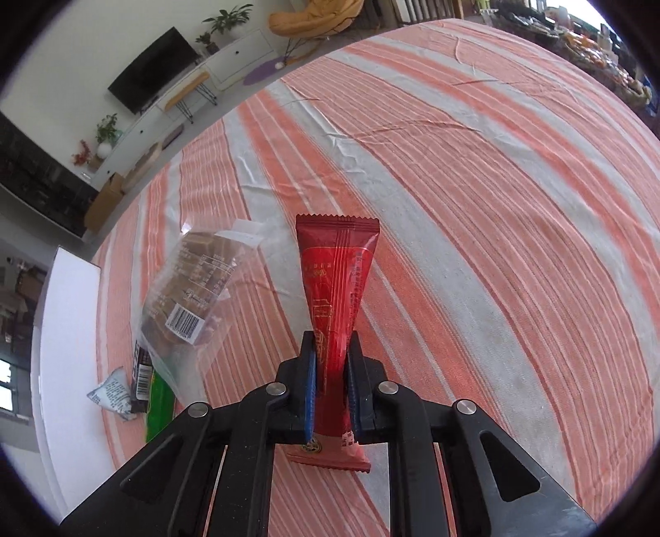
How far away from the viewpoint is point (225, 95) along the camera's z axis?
1716 mm

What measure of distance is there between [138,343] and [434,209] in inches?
9.51

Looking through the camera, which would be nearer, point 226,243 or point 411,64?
point 226,243

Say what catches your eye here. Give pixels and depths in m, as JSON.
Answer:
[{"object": "flat red foil sachet", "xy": [336, 281], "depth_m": 0.103}, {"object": "glossy green stick", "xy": [159, 407], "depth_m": 0.143}]

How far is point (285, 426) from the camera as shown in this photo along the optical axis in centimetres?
6.4

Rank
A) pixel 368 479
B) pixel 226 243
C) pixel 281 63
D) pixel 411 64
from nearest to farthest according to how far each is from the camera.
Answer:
pixel 368 479, pixel 226 243, pixel 411 64, pixel 281 63

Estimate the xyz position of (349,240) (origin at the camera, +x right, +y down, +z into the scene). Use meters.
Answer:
(0.009, -0.014, 0.107)

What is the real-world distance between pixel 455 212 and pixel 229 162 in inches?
8.75

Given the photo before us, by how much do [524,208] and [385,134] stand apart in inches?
4.58

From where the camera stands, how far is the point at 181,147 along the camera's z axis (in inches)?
62.61

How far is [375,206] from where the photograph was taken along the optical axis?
15.2 centimetres

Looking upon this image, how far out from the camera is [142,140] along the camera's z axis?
69.62 inches

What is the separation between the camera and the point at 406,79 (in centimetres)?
19.4

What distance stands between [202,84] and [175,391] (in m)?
2.54

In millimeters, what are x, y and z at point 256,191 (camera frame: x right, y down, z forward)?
(-59, -68, 199)

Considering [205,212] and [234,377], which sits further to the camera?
[205,212]

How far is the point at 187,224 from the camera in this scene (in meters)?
0.23

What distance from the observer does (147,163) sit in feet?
5.70
